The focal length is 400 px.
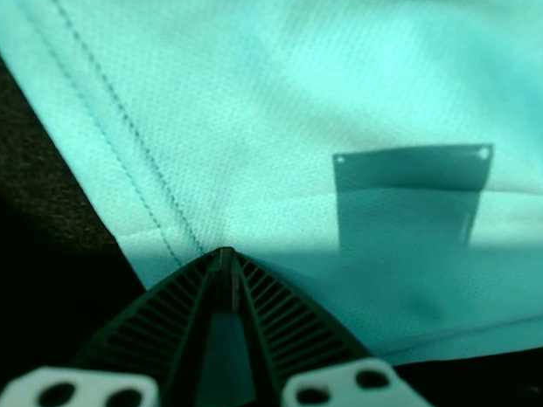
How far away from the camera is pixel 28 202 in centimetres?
12.0

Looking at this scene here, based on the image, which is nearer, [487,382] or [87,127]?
[87,127]

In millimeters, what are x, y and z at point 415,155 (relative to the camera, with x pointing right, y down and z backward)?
(44, -15, -122)

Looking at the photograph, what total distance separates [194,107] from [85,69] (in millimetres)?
30

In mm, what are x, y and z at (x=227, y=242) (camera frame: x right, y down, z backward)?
(-14, 12, -124)

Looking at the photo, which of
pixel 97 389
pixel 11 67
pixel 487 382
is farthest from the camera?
pixel 487 382

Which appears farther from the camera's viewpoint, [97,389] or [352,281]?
[352,281]

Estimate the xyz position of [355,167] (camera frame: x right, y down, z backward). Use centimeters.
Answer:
(2.6, -1.1, -12.3)

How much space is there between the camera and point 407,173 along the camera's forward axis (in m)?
0.125

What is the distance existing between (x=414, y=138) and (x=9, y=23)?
4.51 inches

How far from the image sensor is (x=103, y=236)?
12.5 cm

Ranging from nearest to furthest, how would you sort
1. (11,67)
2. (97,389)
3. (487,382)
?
(97,389), (11,67), (487,382)

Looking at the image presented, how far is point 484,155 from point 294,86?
62 mm

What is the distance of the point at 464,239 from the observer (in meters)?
0.135

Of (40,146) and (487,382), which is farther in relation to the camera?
(487,382)

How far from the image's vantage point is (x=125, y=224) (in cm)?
12.0

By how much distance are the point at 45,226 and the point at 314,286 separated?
88 mm

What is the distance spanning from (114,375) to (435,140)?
104 mm

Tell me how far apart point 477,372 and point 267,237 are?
0.102 metres

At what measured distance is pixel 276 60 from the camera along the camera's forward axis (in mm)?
109

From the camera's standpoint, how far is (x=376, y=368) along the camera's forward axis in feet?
0.257

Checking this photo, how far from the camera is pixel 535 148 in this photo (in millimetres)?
125

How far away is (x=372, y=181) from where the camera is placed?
0.125 metres
